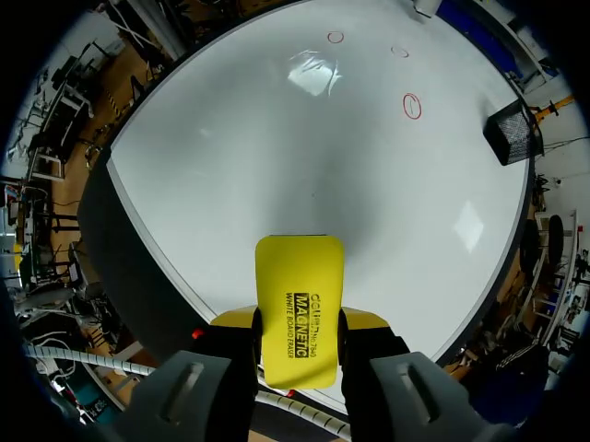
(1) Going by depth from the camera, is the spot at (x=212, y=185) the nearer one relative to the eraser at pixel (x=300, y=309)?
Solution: No
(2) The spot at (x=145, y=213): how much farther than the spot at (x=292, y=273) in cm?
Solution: Just about 8.1 cm.
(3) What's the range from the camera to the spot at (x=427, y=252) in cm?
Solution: Roughly 17.6 cm from the viewpoint.
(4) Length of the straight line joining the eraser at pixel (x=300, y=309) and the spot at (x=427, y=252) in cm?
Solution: Around 15.7 cm.
